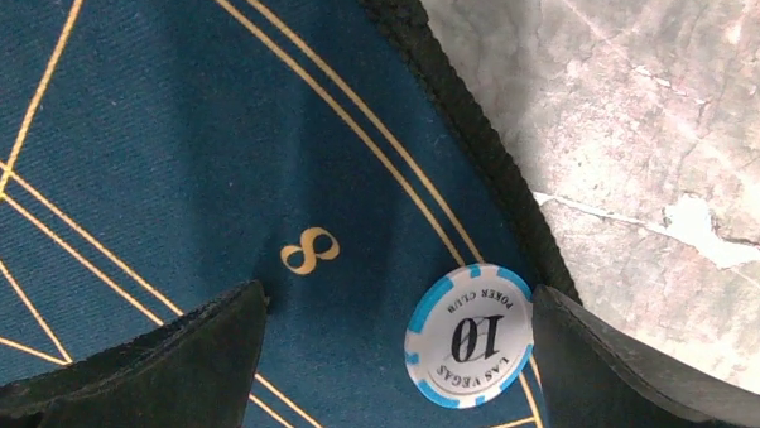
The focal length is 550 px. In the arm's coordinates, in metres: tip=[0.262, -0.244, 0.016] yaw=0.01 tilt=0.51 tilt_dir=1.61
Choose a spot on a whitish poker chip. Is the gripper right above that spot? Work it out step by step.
Whitish poker chip: at (467, 345)
Going straight down, the gripper lands at: (398, 293)
Error right in the image ≈ 0.020 m
Error up in the image ≈ -0.015 m
Image right, in the arm's axes = (cos(yaw), sin(yaw)) = (cos(0.01), sin(0.01)) = (1.000, 0.010)
Image up, in the arm's axes = (-sin(yaw), cos(yaw)) = (-0.010, 1.000)
Move = error right · image right + error up · image up = 0.020 · (1.000, 0.010) + (-0.015) · (-0.010, 1.000) = (0.020, -0.015) m
Goal = tip + move = (0.262, -0.244) + (0.020, -0.015) = (0.282, -0.259) m
Length of the move = √(0.020² + (-0.015)²) = 0.025 m
Lined up (within 0.02 m)? 0.025 ≥ 0.02, so no
